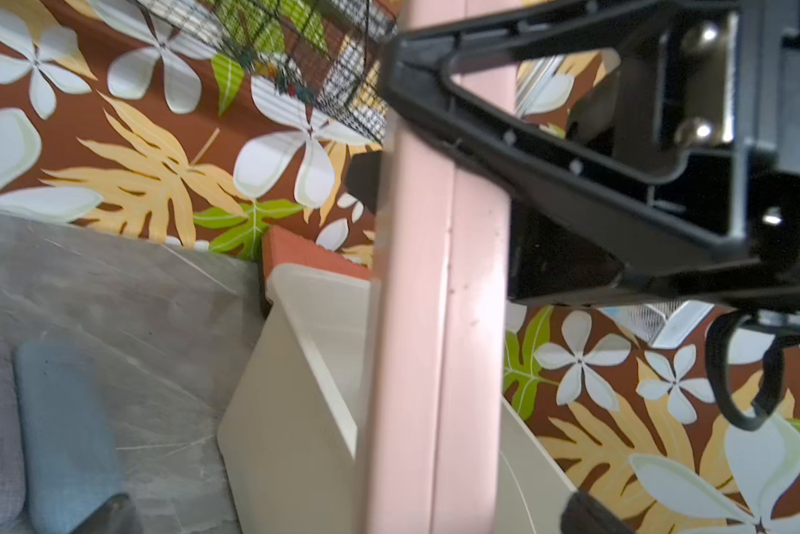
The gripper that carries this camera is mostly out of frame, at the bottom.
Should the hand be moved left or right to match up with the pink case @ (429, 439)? Right.
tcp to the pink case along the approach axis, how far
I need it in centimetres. 0.7 centimetres.
